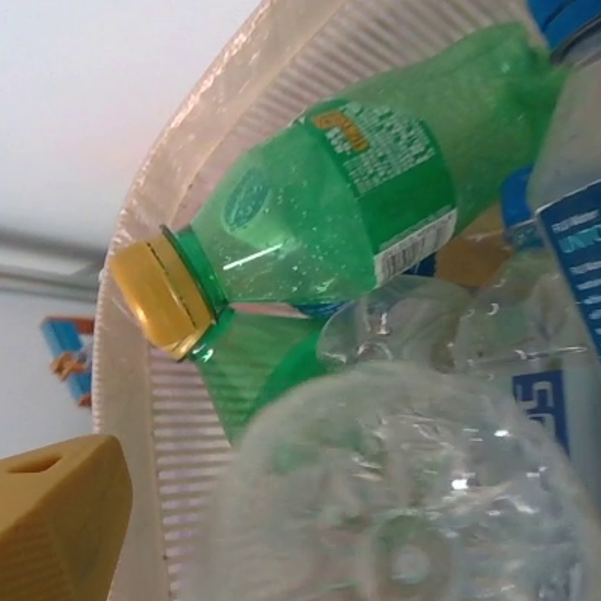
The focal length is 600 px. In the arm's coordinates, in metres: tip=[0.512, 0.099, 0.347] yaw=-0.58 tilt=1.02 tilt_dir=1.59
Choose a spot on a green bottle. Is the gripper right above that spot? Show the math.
Green bottle: pixel (326, 204)
Going straight down, the gripper lands at: (554, 457)
Error right in the image ≈ -0.044 m
Error up in the image ≈ 0.066 m
Image right, in the arm's axes = (cos(yaw), sin(yaw)) = (cos(-0.58), sin(-0.58)) = (0.836, -0.548)
Image up, in the arm's axes = (-sin(yaw), cos(yaw)) = (0.548, 0.836)
Move = error right * image right + error up * image up = -0.044 * (0.836, -0.548) + 0.066 * (0.548, 0.836) = (-0.001, 0.079) m
Goal = tip + move = (0.512, 0.099) + (-0.001, 0.079) = (0.511, 0.178) m
Length of the move = sqrt((-0.001)^2 + 0.079^2) = 0.079 m
Lined up (within 0.02 m)? 0.079 >= 0.02, so no
